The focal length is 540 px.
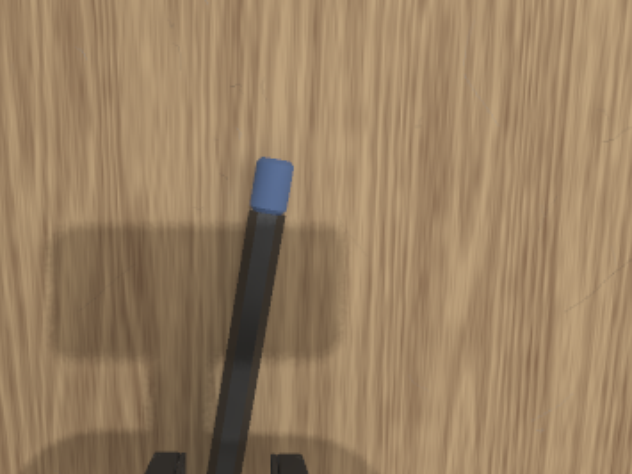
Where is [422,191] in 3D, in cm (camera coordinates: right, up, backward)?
(2.4, 1.0, -12.9)

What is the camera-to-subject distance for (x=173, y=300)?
0.126 metres

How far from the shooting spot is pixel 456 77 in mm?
126

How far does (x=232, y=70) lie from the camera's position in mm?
121

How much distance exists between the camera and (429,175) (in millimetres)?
128

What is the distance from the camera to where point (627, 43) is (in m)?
0.129

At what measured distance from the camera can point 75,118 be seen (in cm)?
11.9

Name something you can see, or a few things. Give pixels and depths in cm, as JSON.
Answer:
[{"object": "pencil", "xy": [243, 360], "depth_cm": 12.2}]

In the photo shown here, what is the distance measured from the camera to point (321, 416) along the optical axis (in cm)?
13.4

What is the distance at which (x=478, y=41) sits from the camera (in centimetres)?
12.6

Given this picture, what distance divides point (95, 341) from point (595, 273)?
12.0 cm

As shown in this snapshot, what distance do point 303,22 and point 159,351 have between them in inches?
3.26

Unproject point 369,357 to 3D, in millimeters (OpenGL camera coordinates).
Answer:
(13, -29, -133)
